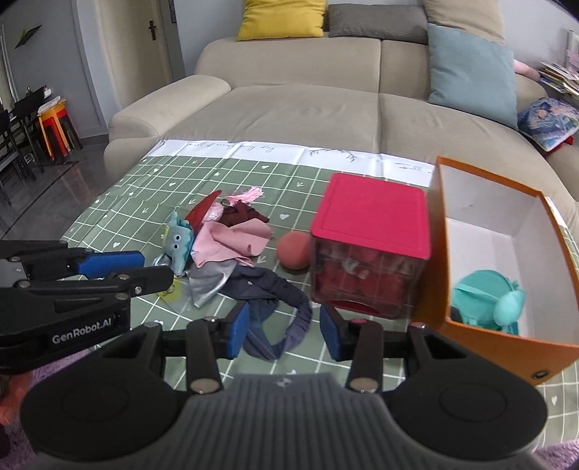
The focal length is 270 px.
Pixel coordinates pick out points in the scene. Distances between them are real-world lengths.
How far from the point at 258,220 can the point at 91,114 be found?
99.77 inches

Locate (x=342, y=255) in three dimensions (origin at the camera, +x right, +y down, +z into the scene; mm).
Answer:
(54, 12, 261)

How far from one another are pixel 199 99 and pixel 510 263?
1.174 meters

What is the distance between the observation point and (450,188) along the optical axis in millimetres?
369

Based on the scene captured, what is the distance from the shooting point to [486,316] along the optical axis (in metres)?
0.242

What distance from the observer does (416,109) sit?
2.503ft

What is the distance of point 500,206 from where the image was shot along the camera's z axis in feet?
1.125

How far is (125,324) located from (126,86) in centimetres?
273.3

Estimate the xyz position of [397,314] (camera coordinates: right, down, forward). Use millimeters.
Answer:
(130, 83, 295)

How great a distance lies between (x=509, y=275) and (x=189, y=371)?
450 millimetres

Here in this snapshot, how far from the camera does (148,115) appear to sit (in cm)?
82.5

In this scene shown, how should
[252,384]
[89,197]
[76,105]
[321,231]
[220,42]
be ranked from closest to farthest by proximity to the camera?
[252,384], [321,231], [220,42], [89,197], [76,105]

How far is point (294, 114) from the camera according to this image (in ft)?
2.468

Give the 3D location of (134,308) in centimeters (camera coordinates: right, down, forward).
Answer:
(-21.0, 9.0, 32.6)

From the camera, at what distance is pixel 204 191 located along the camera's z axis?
0.505m

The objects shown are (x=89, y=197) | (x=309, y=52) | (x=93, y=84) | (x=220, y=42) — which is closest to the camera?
(x=309, y=52)

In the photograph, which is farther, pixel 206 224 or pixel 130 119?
pixel 130 119

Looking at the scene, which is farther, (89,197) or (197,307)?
(89,197)

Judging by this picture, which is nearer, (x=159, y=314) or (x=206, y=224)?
(x=159, y=314)

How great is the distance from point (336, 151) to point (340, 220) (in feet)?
1.304

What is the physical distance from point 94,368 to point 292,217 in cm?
39.5

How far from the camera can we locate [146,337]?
2.95 inches

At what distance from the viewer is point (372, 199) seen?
27.7 cm
